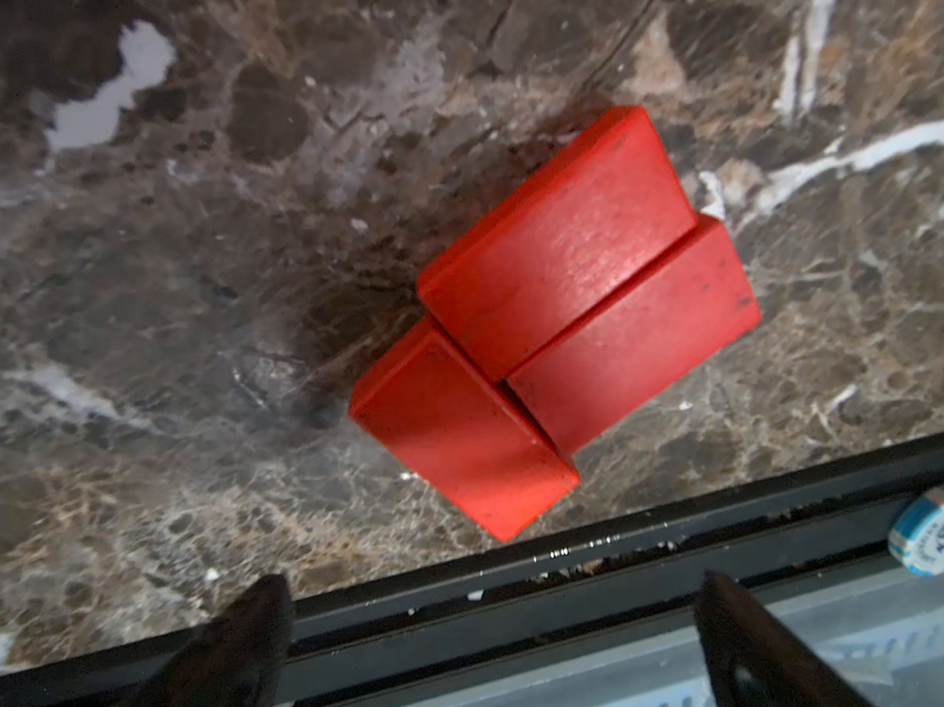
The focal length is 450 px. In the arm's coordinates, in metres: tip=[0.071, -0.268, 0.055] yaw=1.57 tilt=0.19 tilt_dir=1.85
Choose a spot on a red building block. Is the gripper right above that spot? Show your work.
Red building block: at (428, 407)
Going straight down, the gripper lands at: (472, 498)
Offset right in the image ≈ -0.009 m
Offset up in the image ≈ 0.028 m
Image right, in the arm's axes = (cos(yaw), sin(yaw)) = (cos(1.57), sin(1.57)) = (0.001, 1.000)
Image up, in the arm's axes = (-sin(yaw), cos(yaw)) = (-1.000, 0.001)
Move = offset right · image right + offset up · image up = -0.009 · (0.001, 1.000) + 0.028 · (-1.000, 0.001) = (-0.028, -0.009) m
Goal = tip + move = (0.071, -0.268) + (-0.028, -0.009) = (0.043, -0.277) m
Length of the move = √((-0.028)² + (-0.009)²) = 0.029 m
Lined up (within 0.02 m)? 0.029 ≥ 0.02, so no
